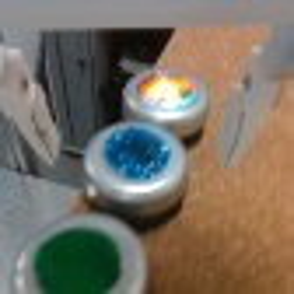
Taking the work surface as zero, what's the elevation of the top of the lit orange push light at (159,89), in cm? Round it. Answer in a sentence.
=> The top of the lit orange push light at (159,89) is 4 centimeters above the work surface.
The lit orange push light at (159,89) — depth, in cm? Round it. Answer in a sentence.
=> Measured from the camera, the lit orange push light at (159,89) is 28 centimeters away.
